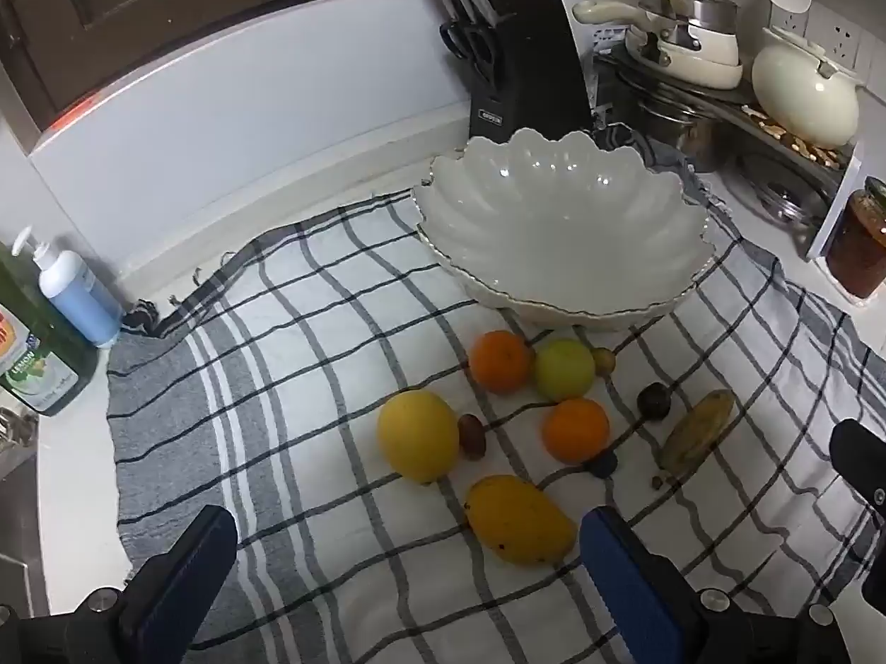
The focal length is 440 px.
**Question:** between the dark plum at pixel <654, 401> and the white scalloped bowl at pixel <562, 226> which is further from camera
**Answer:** the white scalloped bowl

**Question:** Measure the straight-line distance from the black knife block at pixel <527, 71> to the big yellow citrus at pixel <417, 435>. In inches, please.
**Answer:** 16.3 in

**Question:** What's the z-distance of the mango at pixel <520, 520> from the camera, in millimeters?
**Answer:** 252 mm

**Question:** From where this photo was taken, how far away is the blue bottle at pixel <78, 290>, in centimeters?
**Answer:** 36.6 cm

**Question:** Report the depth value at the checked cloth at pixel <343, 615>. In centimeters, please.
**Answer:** 26.5 cm

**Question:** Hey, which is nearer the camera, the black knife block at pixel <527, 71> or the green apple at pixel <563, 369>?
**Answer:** the green apple

